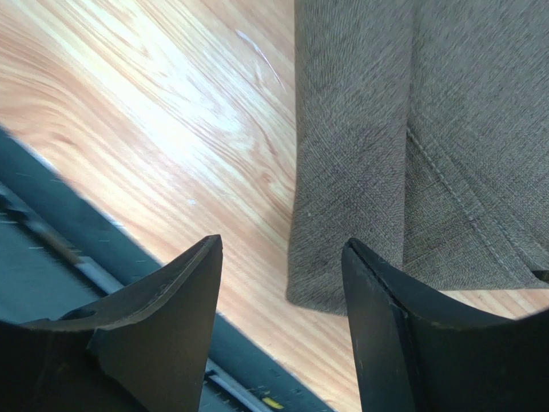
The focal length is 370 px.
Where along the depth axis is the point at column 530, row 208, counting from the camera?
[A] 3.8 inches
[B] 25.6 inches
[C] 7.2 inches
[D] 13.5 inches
C
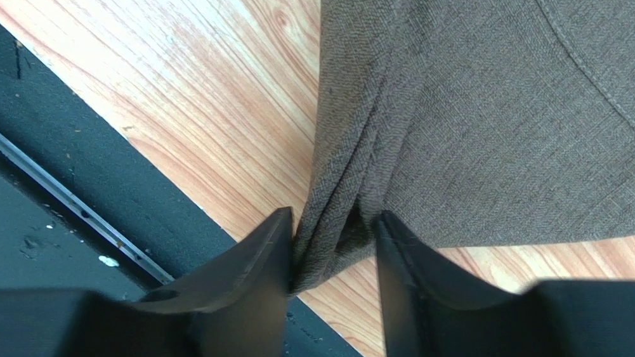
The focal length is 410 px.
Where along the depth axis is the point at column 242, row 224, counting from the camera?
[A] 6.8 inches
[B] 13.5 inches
A
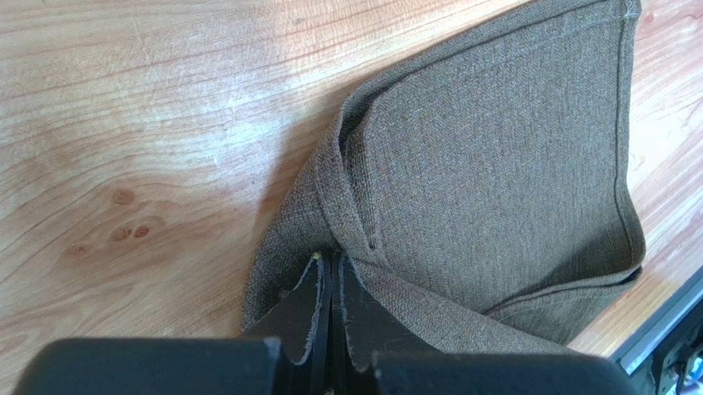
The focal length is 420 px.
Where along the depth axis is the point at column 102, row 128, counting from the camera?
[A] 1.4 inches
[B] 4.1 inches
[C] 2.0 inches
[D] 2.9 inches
B
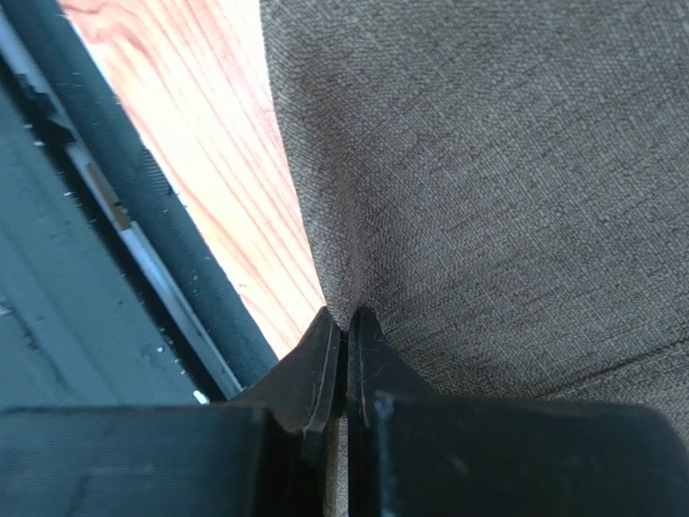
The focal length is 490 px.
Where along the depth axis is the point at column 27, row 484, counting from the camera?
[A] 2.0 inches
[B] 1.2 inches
B
